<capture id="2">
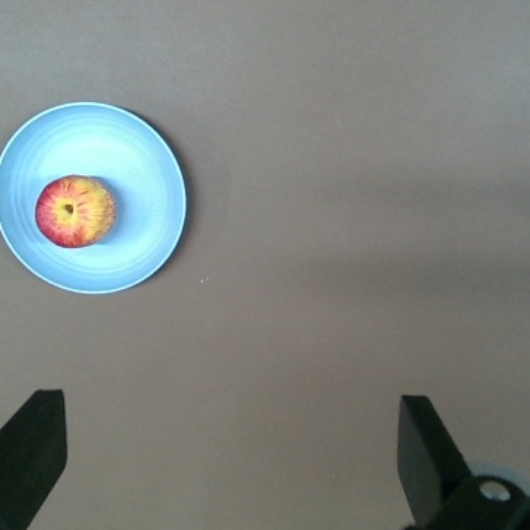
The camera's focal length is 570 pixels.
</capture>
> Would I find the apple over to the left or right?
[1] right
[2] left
[2]
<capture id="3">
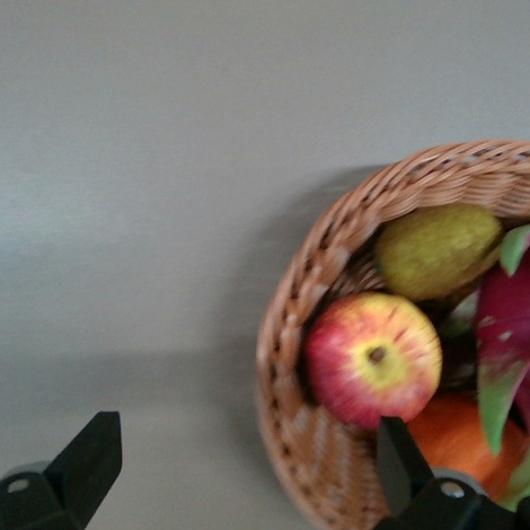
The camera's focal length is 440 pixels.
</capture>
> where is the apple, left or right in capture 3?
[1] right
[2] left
[1]
